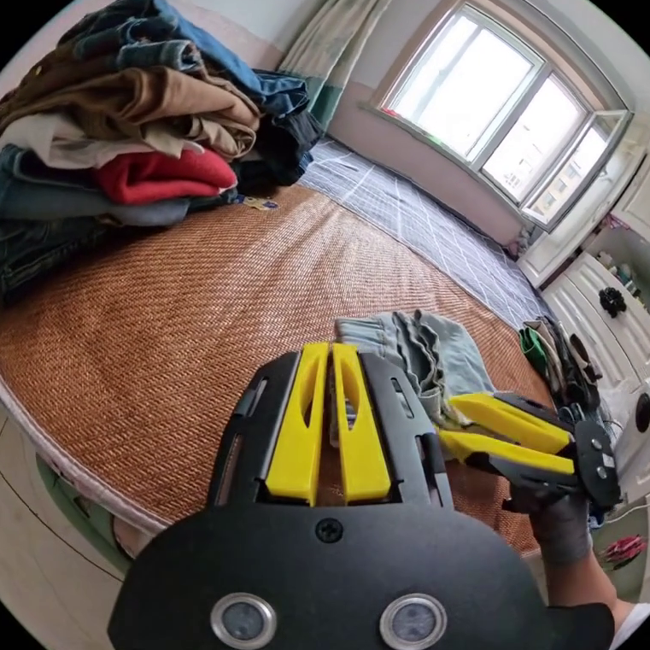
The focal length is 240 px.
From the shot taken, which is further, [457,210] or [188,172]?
[457,210]

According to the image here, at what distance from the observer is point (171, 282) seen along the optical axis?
64.0 centimetres

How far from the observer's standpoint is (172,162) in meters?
0.560

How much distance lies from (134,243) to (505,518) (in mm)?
1779

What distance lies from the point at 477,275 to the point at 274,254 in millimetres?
2693

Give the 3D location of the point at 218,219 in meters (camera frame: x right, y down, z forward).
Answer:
(-0.486, -0.489, 0.992)

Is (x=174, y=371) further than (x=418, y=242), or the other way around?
(x=418, y=242)

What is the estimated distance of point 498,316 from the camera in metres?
2.057

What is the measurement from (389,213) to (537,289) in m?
4.117

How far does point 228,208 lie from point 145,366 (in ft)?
3.085

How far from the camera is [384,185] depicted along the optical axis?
11.802 feet

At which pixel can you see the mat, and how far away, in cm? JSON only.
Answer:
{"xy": [176, 339], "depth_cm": 54.9}

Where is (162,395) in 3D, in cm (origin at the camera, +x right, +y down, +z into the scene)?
(-36.5, 14.9, 45.3)

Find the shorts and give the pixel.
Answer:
(432,352)

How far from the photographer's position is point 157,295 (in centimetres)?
59.3

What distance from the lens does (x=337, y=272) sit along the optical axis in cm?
113.8

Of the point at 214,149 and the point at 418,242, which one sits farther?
the point at 418,242

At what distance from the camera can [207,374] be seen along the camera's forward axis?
542 mm

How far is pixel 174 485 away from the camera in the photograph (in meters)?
0.369
